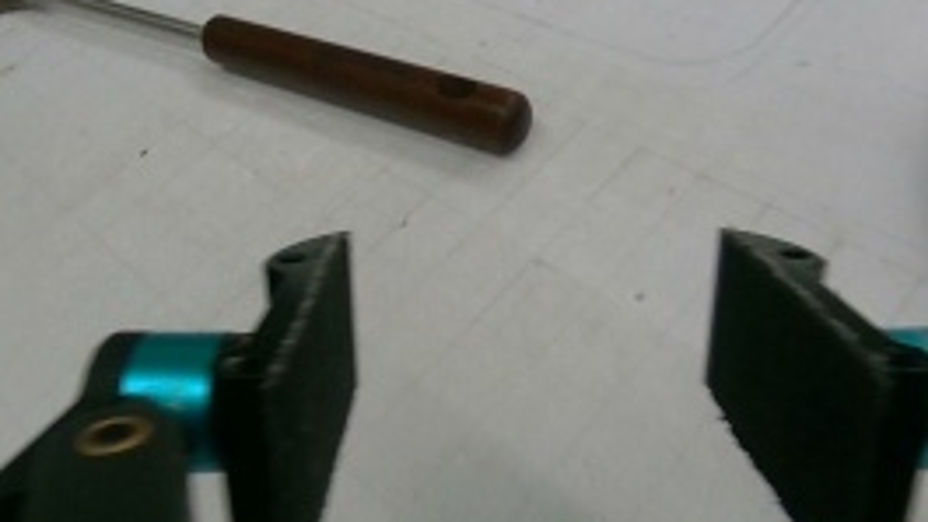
| true width of the handle at (474, 113) | 0.7 inches |
| depth of the handle at (474, 113) | 8.6 inches |
